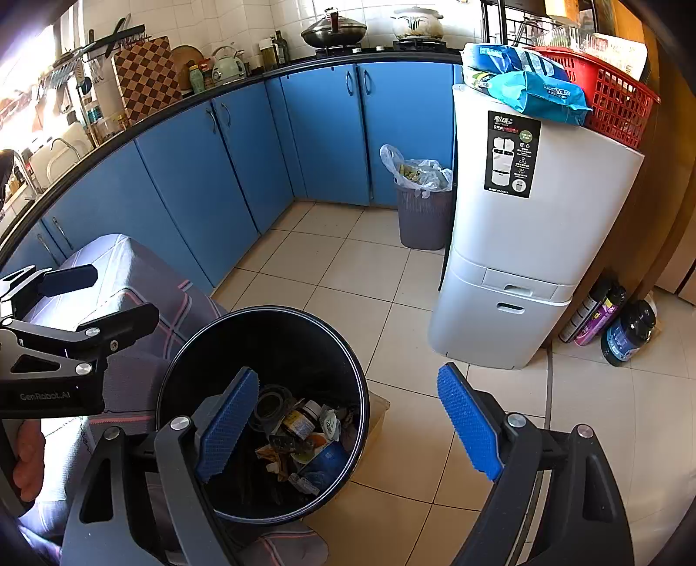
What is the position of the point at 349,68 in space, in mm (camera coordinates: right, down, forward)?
(4, -886, 766)

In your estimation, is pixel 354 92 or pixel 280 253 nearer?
pixel 354 92

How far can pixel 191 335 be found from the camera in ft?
1.192

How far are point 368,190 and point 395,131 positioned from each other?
337mm

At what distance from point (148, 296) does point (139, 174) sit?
618 millimetres

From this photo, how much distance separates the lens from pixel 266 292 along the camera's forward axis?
1033 millimetres

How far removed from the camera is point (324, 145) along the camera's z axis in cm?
110.0

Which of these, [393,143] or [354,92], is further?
[393,143]

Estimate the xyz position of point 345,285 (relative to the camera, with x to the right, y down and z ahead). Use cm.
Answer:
(-0.9, -3.6, 100.9)

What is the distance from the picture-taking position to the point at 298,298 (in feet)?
3.257

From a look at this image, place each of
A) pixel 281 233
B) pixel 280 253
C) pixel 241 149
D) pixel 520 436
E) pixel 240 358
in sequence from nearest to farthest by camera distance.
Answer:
1. pixel 520 436
2. pixel 240 358
3. pixel 241 149
4. pixel 280 253
5. pixel 281 233

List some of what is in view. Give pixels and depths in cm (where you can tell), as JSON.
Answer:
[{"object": "cloth-covered box", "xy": [122, 257], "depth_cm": 28.2}, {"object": "round black bin", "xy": [279, 344], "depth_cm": 31.2}, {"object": "floor", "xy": [591, 392]}, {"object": "filled plastic bag", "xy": [433, 178], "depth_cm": 86.1}]

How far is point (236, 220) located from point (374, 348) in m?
0.788

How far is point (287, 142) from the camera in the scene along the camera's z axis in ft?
3.752

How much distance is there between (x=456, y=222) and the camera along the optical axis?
0.492 metres

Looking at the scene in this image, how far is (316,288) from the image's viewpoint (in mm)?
1015

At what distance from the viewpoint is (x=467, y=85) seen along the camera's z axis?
32.8 centimetres

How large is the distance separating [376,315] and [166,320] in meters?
0.688
